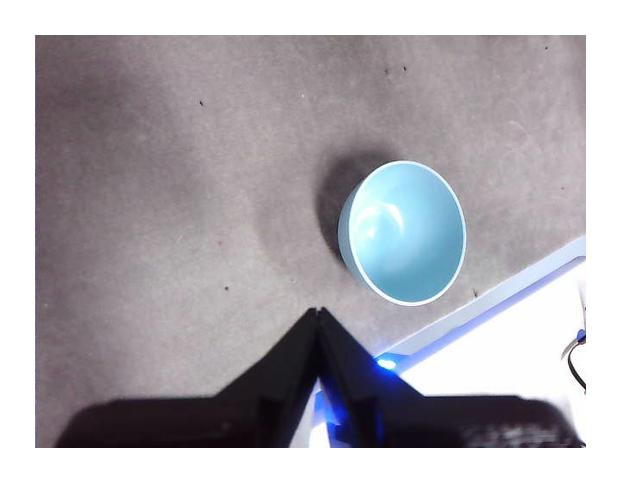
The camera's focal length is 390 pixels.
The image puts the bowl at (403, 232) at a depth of 0.38 m.
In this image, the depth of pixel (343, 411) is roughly 0.08 m.
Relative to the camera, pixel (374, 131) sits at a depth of 0.38 m.
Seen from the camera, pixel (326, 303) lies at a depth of 0.35 m.
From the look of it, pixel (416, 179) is 0.35 m from the camera.
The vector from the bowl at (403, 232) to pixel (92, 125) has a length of 0.27 m.
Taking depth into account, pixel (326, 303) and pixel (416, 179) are 0.14 m apart.
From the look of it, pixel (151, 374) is 0.28 m from the camera.
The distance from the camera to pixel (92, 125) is 0.28 m.
